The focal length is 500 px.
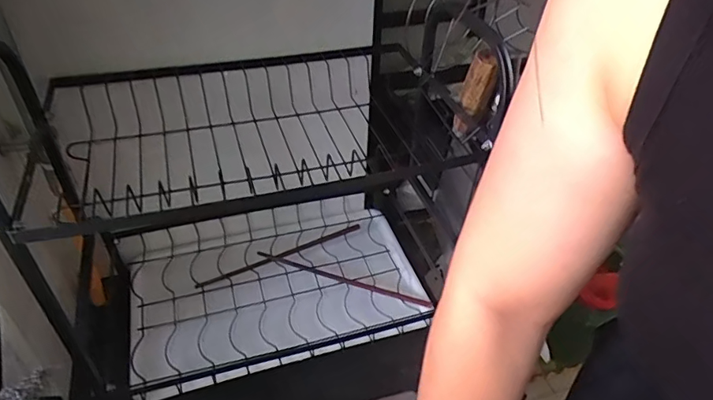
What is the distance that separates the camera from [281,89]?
62.2 cm

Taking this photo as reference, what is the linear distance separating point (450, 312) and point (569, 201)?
0.14 meters

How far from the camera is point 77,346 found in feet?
1.52

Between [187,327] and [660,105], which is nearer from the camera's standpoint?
[660,105]

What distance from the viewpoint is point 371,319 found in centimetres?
62.8

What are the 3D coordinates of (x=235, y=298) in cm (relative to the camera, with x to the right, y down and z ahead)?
(-15.6, 12.7, 64.6)

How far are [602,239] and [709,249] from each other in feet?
0.33

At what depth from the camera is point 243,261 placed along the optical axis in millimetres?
683

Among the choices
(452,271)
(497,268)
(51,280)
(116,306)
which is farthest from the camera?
(116,306)

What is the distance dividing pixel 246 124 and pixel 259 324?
244 mm

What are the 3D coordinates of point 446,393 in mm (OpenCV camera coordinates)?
(72, 154, 400)

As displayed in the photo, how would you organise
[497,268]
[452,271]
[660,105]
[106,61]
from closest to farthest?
[660,105] → [497,268] → [452,271] → [106,61]

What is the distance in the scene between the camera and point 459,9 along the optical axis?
2.139 feet

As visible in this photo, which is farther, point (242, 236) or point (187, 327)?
point (242, 236)

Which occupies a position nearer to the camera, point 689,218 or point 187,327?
point 689,218

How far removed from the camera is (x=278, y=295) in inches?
25.66

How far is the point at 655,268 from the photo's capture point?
25.8cm

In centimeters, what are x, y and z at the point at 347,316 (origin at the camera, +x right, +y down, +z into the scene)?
(-1.1, 14.5, 62.8)

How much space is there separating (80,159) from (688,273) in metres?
0.53

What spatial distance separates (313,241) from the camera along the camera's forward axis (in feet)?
2.36

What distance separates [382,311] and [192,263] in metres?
0.27

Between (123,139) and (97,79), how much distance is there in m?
0.08

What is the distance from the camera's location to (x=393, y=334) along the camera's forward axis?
618mm
